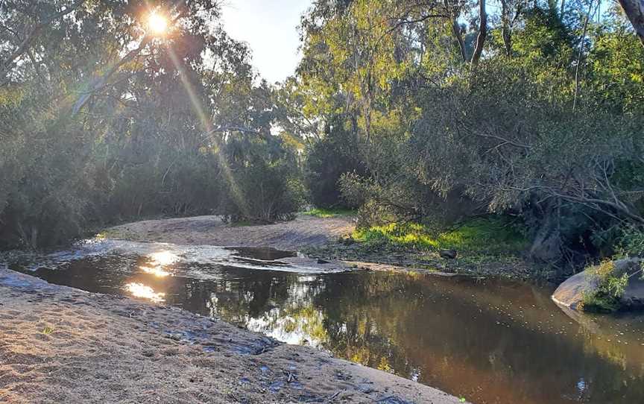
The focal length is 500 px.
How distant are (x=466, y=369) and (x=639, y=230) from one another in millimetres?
6571

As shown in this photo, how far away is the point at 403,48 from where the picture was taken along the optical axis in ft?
75.6

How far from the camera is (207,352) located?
5.59 metres

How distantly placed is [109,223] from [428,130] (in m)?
19.7

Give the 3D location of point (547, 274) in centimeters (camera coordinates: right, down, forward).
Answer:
(584, 188, 1298)

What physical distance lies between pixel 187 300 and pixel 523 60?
10.6 metres

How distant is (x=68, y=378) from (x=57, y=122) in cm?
1310

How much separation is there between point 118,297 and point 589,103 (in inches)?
414

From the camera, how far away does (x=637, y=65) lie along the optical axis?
12.0 m

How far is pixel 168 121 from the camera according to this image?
33656 millimetres

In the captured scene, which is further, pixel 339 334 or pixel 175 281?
pixel 175 281

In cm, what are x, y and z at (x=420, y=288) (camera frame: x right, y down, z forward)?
(223, 196, 1143)

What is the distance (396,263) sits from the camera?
14.7m

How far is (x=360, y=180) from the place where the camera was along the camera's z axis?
64.2 ft

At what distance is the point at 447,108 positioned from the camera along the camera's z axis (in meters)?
12.1

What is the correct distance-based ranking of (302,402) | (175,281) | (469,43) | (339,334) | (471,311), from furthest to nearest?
(469,43) → (175,281) → (471,311) → (339,334) → (302,402)

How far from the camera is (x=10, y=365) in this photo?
13.5ft

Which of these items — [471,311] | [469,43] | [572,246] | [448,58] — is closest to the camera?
[471,311]

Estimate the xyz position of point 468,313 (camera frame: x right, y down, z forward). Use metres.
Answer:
(2.72, 2.07, 9.30)

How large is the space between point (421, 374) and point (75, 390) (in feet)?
12.9

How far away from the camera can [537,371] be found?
6.48 metres

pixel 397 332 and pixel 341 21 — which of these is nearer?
pixel 397 332

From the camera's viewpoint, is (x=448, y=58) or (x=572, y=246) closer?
(x=572, y=246)
